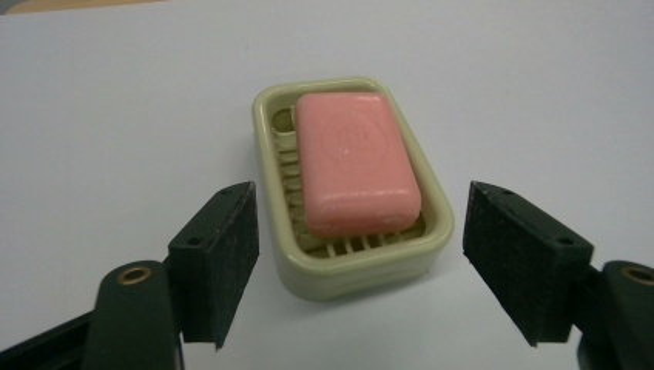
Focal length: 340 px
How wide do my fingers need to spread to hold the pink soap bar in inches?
2.1 inches
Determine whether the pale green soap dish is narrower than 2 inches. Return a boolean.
false
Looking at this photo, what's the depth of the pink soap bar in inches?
6.0 inches
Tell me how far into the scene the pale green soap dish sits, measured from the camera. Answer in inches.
5.5 inches
